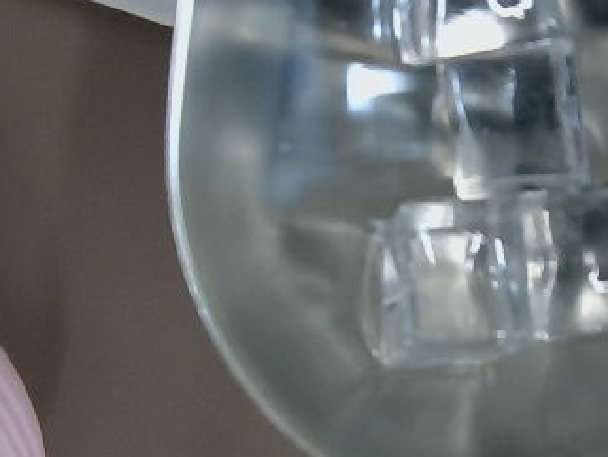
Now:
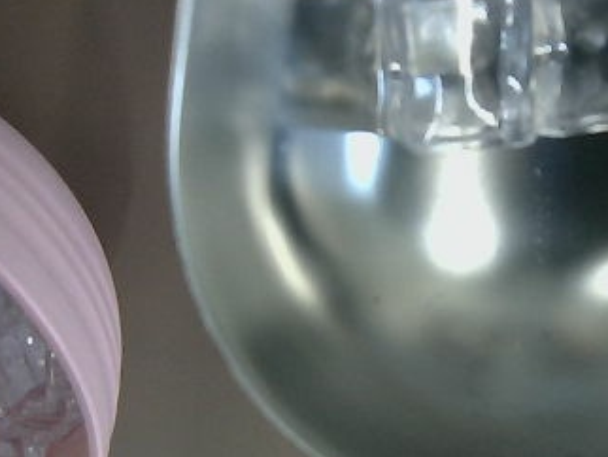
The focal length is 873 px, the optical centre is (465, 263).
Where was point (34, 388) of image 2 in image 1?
out of view
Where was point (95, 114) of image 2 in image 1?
[29, 275]
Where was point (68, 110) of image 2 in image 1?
[4, 273]
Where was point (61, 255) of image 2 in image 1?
out of view
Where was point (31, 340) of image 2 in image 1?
out of view
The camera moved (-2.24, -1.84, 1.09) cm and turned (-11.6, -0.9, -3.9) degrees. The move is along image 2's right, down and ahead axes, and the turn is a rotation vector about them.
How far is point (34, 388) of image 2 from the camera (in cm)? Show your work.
Match in image 1: out of view, so can't triangulate
Depth ~ 29.6 cm
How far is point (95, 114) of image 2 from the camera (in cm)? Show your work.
Match in image 1: (29, 275)
Lens distortion: small
Corrected for the turn = (29, 275) rotated by (11.6, 0.9, 3.9) degrees = (43, 67)
Shift in x = 43 - 95 = -52 px
Pixels from centre = 43 - 465 = -422 px
Depth = (focal length * move right - pixels from centre * move ahead) / shift = (873 * (-2.24) - (-422) * 1.09) / (-52) = (-1955.52 - (-459.98)) / (-52) = -1495.54 / (-52) = 28.8 cm
